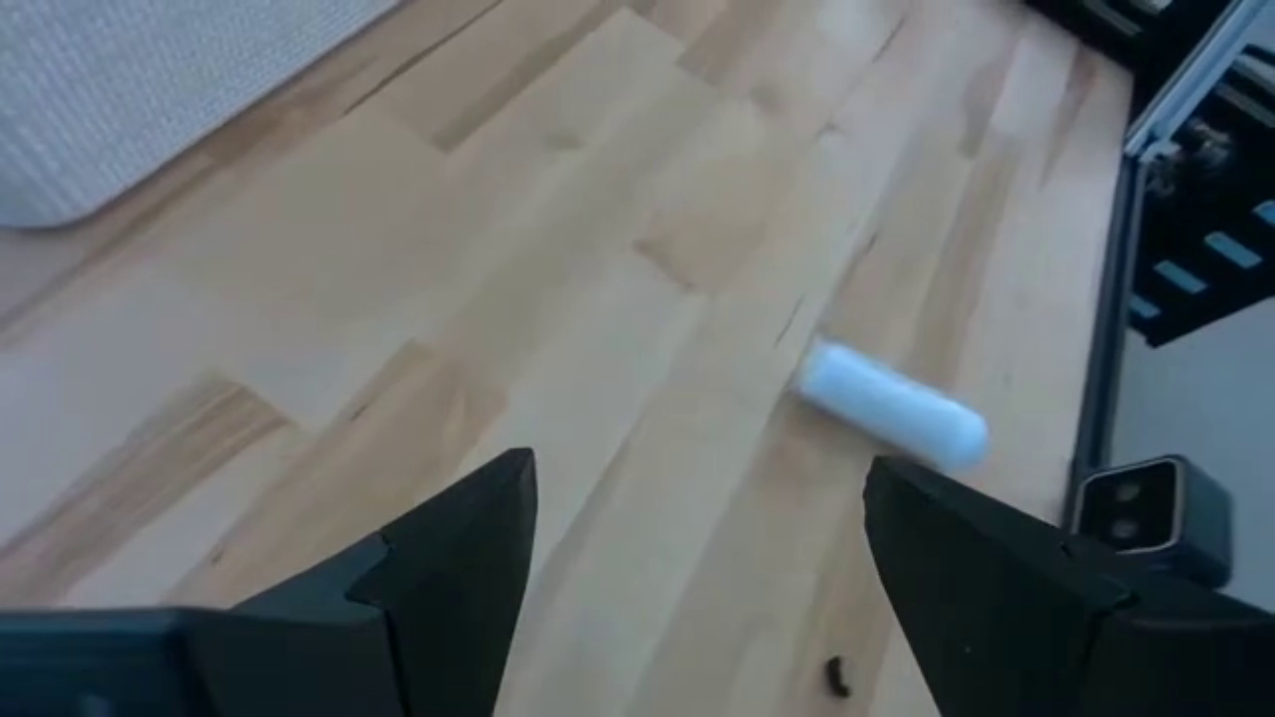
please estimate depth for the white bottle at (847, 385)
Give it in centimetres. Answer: 25.9 centimetres.
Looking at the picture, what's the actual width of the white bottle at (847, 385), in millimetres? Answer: About 27 millimetres, judging by the image.
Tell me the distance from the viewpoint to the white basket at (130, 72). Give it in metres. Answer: It's about 0.207 metres away.
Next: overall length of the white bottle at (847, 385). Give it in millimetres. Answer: 82 millimetres or so.
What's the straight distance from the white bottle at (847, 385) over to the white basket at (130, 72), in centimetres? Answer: Somewhere around 27.4 centimetres.
